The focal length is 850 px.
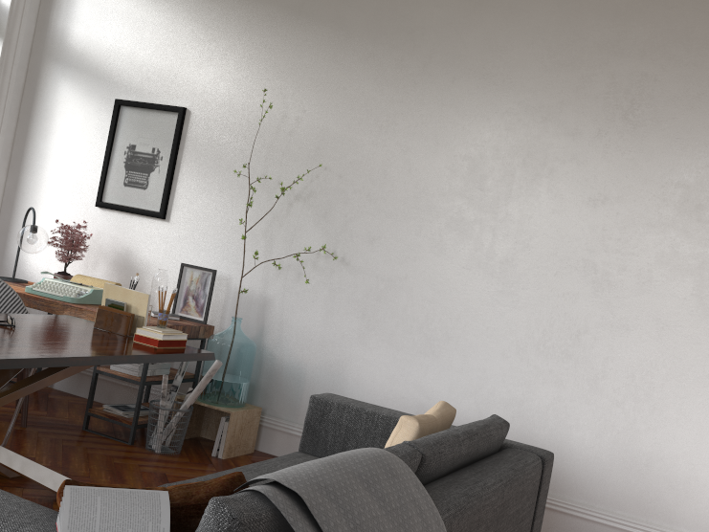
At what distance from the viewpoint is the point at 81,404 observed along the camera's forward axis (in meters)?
6.09

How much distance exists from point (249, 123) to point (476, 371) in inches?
92.0

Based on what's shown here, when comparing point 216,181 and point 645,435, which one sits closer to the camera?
point 645,435

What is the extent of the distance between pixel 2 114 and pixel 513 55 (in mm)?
3990

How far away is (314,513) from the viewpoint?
201 cm

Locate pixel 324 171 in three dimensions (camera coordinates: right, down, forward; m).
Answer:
(-0.19, -0.62, 5.63)

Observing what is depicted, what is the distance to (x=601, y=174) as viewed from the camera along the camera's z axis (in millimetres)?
4836

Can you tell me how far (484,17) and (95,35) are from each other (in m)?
3.10

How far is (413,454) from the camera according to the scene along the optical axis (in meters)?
2.78

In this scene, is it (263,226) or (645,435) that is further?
(263,226)

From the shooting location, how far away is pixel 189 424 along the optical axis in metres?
5.62

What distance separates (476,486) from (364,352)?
248 centimetres

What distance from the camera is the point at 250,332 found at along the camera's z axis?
578 cm

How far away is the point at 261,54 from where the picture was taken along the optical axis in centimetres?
592

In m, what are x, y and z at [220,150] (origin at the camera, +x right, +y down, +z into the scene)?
(-0.93, -0.81, 6.00)

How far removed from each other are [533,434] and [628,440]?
1.77 ft

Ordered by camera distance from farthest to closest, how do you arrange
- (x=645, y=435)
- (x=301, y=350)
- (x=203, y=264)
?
1. (x=203, y=264)
2. (x=301, y=350)
3. (x=645, y=435)

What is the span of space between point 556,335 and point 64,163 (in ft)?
13.1

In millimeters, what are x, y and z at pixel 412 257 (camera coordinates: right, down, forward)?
(367, -51, 5307)

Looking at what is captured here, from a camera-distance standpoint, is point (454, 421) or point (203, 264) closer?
point (454, 421)

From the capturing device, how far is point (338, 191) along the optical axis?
18.3 ft

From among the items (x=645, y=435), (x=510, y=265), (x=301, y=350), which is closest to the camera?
(x=645, y=435)

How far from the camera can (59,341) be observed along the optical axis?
387 cm
